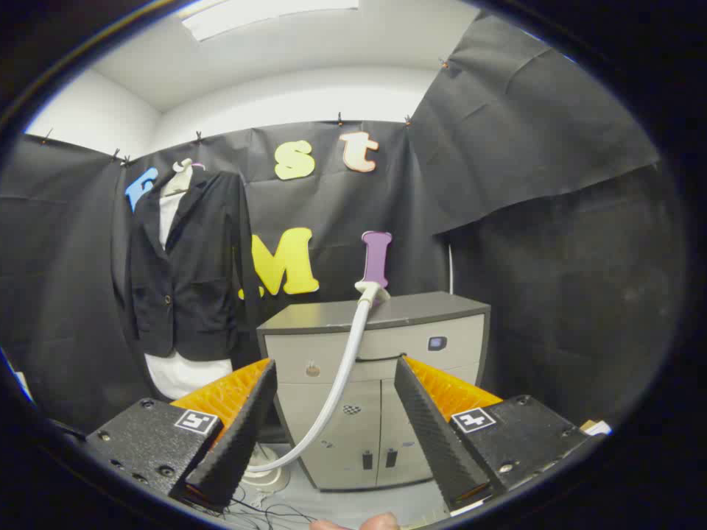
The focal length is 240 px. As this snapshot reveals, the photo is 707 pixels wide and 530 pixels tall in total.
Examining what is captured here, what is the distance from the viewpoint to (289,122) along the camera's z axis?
1078 mm

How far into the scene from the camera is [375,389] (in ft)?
1.513

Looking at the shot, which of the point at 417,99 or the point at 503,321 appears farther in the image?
the point at 417,99

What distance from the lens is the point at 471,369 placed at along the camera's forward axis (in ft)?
1.507

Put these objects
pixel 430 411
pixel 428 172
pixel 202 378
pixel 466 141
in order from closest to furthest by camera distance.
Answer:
1. pixel 430 411
2. pixel 202 378
3. pixel 466 141
4. pixel 428 172

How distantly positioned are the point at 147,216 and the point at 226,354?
551 mm

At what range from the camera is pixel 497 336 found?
27.37 inches

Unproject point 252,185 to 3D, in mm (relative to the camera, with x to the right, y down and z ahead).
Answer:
(-484, -451, 1024)

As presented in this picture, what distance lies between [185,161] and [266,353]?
0.737 meters

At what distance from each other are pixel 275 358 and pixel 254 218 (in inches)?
30.72

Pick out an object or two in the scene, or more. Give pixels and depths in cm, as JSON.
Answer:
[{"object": "cabinet", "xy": [442, 313], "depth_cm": 46.8}]

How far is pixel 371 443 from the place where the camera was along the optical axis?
1.482 feet

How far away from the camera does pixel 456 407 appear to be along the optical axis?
0.268 feet

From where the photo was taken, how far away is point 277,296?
39.36 inches

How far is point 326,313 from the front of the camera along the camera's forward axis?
0.603m

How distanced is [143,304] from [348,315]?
62.5 cm

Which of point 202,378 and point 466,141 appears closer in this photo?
point 202,378

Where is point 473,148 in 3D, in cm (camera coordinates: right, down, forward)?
(41.3, -45.1, 62.9)
